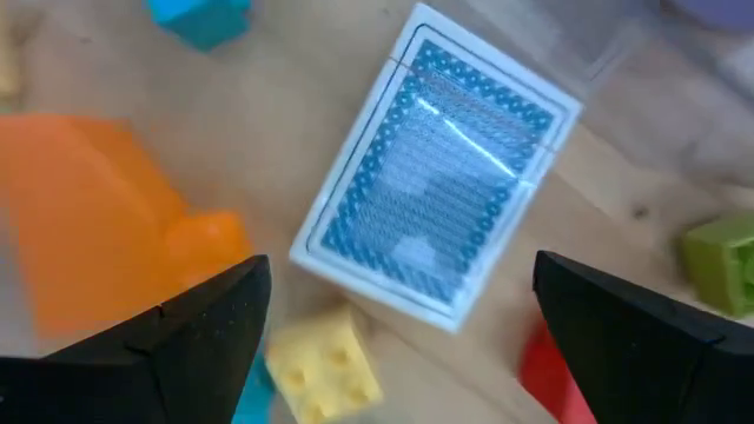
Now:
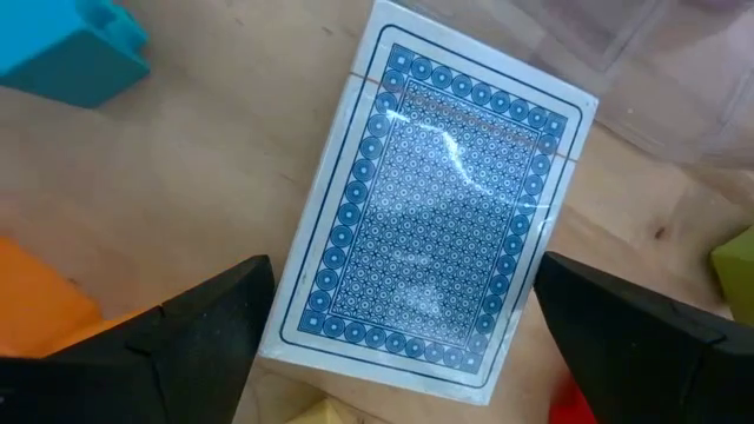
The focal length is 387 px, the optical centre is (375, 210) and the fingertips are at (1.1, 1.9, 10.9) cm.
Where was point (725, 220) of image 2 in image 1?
[698, 209]
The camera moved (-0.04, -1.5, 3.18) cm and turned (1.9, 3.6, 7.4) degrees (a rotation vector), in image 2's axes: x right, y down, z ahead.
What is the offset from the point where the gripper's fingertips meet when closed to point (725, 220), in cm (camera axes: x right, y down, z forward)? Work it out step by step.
In image 1: (698, 209)
Lens distortion: small
Without the rotation = (698, 209) rotated by (-1.9, -3.6, -7.4) degrees = (657, 184)
Disparity in x = 657 − 725 = -68 px
Pixels from centre = 657 − 375 = 282 px
Depth = (focal length × move right − pixels from centre × move ahead) ÷ disparity = (387 × (-0.04) − 282 × 3.18) ÷ (-68) = (-15.48 − 896.76) ÷ (-68) = -912.24 ÷ (-68) = 13.4 cm
Right of the camera ≈ 12.3 cm
Down from the camera ≈ 0.4 cm
Offset = (right, down, depth) − fingertips = (12.3, 0.4, 13.4) − (1.1, 1.9, 10.9) = (11.2, -1.5, 2.5) cm
Between the fingers? no
